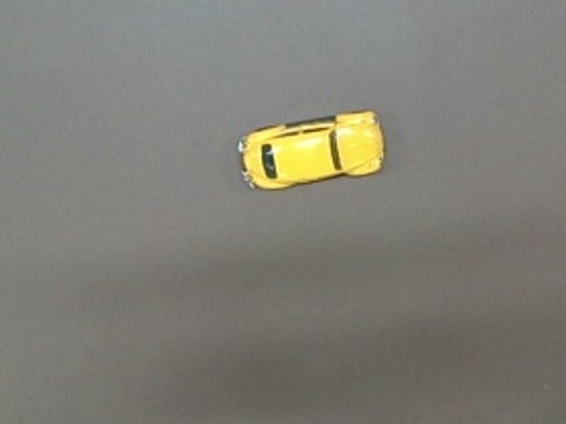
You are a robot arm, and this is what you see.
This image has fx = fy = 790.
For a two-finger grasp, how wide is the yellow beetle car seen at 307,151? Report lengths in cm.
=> 4.5 cm
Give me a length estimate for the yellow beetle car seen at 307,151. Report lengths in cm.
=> 10.6 cm
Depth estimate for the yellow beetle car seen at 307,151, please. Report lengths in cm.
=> 58.0 cm
